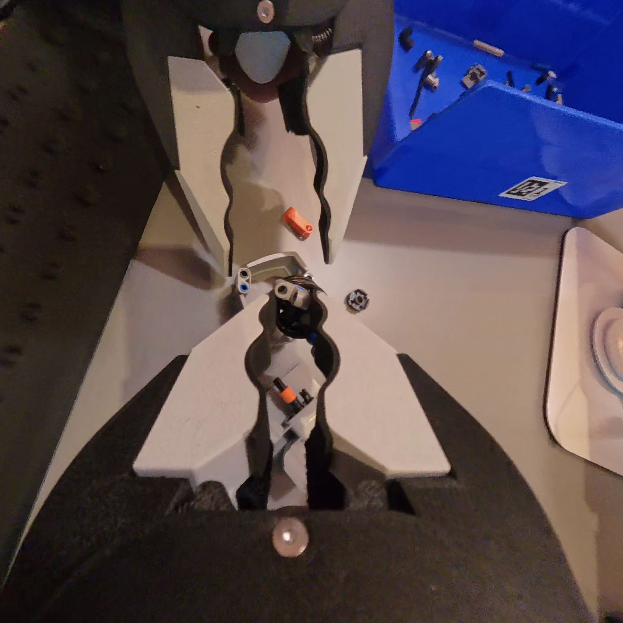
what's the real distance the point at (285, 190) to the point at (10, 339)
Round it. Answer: 7 in.
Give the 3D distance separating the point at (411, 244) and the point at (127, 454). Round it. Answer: 10 in.
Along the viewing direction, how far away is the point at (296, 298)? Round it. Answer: 5 in.
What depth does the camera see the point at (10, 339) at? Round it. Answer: 5 in.
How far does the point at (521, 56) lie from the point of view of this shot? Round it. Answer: 14 in.
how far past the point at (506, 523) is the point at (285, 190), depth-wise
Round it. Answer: 7 in.
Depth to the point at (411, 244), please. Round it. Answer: 10 in.
